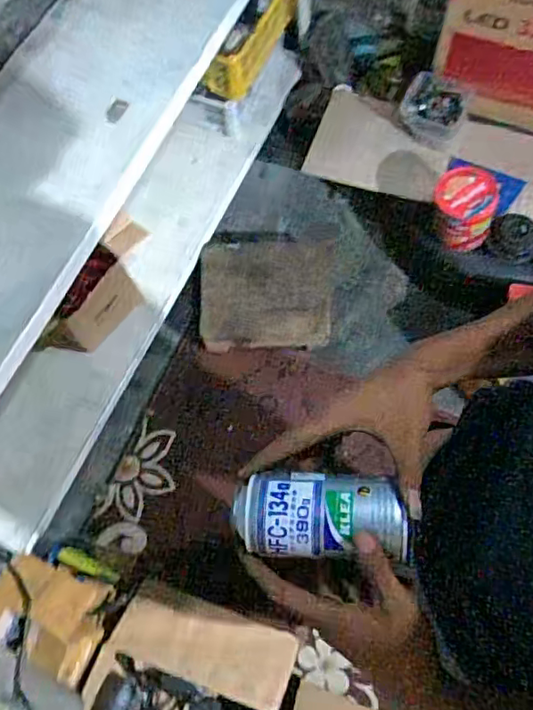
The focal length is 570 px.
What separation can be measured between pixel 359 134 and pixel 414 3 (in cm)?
41.9

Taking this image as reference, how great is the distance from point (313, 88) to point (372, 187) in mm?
441

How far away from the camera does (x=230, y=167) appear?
1.719m

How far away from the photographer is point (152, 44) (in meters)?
1.519

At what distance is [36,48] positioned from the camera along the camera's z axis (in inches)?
50.89

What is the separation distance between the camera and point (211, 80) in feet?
5.029

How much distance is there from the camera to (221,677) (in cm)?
119.5

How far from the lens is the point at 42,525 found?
4.639ft

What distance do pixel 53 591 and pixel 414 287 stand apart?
3.677ft

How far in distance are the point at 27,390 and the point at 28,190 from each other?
1.571 ft

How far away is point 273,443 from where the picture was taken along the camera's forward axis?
5.219ft

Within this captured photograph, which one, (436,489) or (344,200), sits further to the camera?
(344,200)

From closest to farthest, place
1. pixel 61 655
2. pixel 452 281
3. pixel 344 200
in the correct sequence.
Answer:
pixel 61 655, pixel 452 281, pixel 344 200

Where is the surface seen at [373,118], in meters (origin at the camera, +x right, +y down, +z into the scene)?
(0.293, -0.642, 1.525)

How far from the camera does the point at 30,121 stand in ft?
4.292

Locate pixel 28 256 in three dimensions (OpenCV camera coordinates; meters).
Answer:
(-0.496, -0.208, 1.229)

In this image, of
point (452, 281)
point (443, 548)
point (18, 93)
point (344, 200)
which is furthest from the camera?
point (344, 200)

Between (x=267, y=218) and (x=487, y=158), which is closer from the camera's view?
(x=487, y=158)

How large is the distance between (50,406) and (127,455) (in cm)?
23.2

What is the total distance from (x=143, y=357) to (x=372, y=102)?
37.14 inches

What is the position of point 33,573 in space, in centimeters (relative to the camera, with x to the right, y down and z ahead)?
(-48.5, 45.7, 122.3)

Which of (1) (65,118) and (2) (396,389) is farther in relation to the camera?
(2) (396,389)

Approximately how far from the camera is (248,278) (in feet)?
5.169
